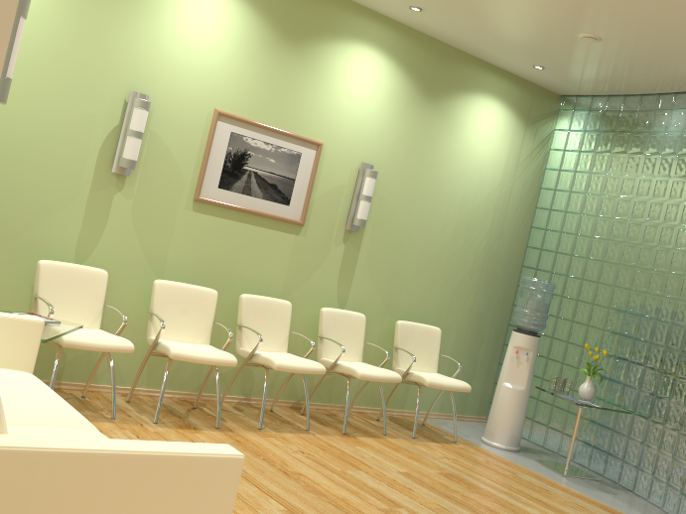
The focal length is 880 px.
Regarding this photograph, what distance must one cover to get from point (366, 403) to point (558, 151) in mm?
3119

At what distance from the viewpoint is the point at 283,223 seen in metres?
7.03

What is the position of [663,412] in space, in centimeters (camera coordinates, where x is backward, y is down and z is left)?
(-688, 123, -253)

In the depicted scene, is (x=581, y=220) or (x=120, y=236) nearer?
(x=120, y=236)

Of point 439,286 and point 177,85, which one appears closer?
point 177,85

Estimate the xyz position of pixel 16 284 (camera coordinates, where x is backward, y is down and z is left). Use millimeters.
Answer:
(-5903, 178, 2150)

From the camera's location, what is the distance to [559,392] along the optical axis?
24.1ft

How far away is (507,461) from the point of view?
281 inches

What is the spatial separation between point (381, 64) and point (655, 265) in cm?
286

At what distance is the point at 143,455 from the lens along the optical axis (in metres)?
2.54

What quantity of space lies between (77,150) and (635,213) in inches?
184

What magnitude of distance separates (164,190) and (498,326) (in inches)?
150

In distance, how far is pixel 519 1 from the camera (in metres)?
6.05

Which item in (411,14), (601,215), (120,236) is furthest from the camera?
(601,215)

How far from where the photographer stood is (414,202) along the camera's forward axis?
25.6 feet

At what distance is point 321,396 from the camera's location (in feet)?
24.7

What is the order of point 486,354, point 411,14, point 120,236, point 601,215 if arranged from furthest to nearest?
point 486,354, point 601,215, point 411,14, point 120,236

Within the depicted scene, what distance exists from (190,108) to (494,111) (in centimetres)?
311

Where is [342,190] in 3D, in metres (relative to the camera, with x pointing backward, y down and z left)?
(-7.31, -0.56, 0.01)

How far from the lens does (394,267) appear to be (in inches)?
306

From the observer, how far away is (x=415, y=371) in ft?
25.1

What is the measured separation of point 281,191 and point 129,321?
5.07 feet

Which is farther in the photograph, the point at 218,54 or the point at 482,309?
the point at 482,309
